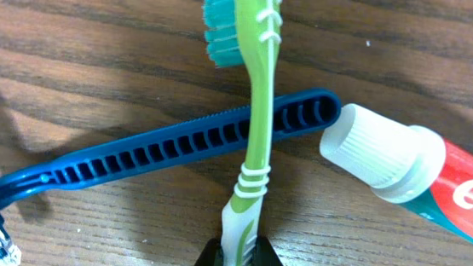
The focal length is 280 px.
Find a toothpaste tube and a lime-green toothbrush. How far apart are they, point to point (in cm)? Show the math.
Toothpaste tube: at (422, 174), depth: about 6.5 cm
Lime-green toothbrush: at (242, 20), depth: about 6.6 cm
Gap in the image plane: about 5.6 cm
Depth gap = 6.6 - 6.5 = 0.1 cm
Straight-line distance = sqrt(gap in the image plane^2 + depth gap^2) = sqrt(5.6^2 + 0.1^2) = 5.6 cm
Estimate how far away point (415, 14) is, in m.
0.07
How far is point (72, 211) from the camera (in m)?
0.10
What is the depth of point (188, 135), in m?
0.08
